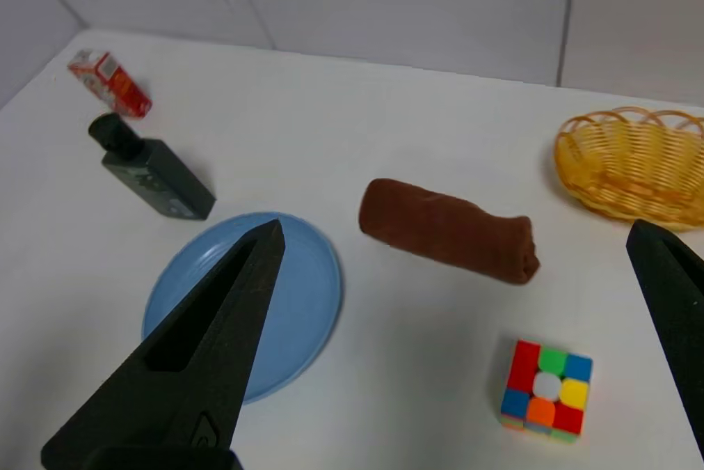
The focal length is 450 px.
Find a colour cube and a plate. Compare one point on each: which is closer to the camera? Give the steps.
Colour cube: at (549, 378), depth ~ 32.0 cm
Plate: at (305, 303), depth ~ 43.8 cm
Depths: 32.0 < 43.8
Closer to the camera: colour cube
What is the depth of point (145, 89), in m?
0.659
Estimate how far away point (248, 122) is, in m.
0.588
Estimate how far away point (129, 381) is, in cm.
7.0
